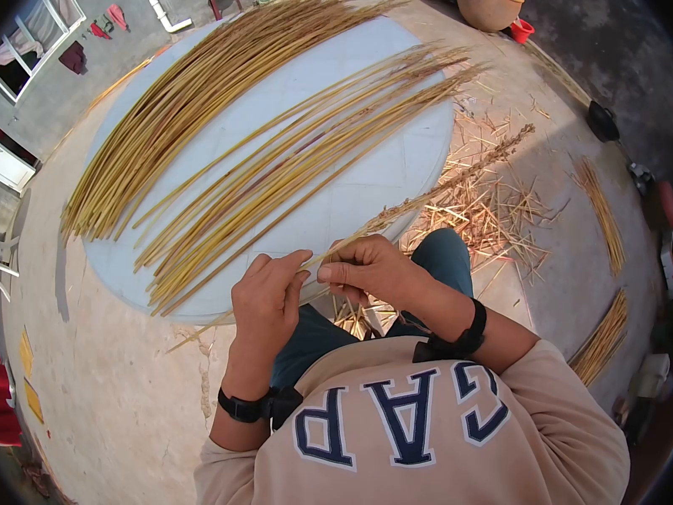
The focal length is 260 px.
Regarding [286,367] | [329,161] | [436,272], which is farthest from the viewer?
[436,272]

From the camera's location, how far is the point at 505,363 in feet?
0.819

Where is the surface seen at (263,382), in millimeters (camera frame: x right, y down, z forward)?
(-81, 144, 253)

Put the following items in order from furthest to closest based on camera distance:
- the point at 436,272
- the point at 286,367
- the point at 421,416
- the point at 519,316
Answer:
1. the point at 519,316
2. the point at 436,272
3. the point at 286,367
4. the point at 421,416

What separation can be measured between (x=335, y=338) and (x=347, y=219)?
0.276 metres

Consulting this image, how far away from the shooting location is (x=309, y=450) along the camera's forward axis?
0.614ft

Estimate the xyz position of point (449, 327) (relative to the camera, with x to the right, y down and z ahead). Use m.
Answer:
(0.123, 0.081, 0.254)

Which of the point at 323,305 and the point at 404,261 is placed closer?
the point at 404,261

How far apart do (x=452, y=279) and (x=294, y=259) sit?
1.248 feet

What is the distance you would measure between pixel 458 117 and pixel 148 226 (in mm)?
1522

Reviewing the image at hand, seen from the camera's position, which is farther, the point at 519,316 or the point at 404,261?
the point at 519,316

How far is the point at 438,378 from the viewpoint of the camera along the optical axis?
0.228 meters

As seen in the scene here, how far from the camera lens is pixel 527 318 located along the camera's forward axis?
0.913m

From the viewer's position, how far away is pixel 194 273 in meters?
0.315

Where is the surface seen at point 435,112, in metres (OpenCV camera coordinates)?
(0.165, -0.231, 0.361)

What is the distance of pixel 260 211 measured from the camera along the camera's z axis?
0.330m

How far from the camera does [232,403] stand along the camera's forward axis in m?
0.251

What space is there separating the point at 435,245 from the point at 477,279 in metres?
0.568

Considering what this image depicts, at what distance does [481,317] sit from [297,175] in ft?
0.961

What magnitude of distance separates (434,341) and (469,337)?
52 mm

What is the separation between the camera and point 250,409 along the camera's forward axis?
259mm

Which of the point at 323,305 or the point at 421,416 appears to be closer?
the point at 421,416

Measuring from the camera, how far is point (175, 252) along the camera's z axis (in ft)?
1.047
